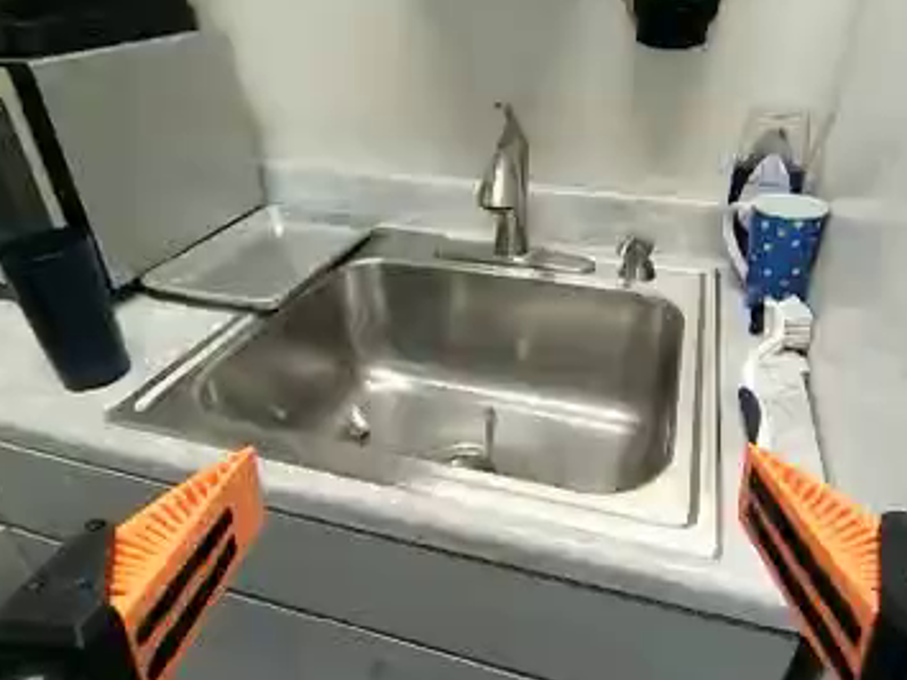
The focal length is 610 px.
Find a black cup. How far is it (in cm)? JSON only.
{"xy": [65, 310], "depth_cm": 60.7}
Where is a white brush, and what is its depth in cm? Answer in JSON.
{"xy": [780, 361], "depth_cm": 67.8}
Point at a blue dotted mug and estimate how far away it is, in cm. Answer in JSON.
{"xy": [780, 241], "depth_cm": 71.9}
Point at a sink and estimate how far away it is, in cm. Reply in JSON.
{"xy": [473, 371], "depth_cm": 95.5}
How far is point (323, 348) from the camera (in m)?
0.905
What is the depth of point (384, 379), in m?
0.978
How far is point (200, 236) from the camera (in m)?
0.945
